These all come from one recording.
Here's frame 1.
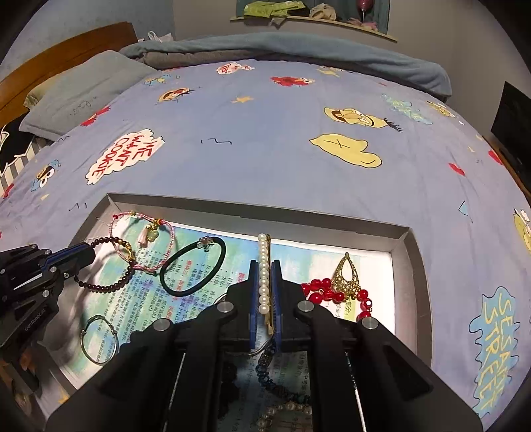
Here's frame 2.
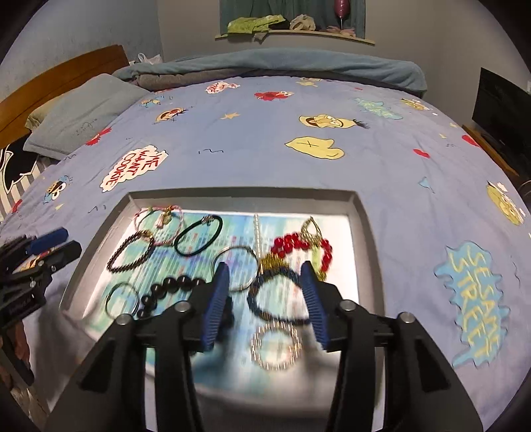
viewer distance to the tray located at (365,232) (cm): 16.4
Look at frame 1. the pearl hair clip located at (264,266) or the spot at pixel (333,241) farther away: spot at pixel (333,241)
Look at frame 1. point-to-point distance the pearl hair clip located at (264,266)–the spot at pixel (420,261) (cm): 10.6
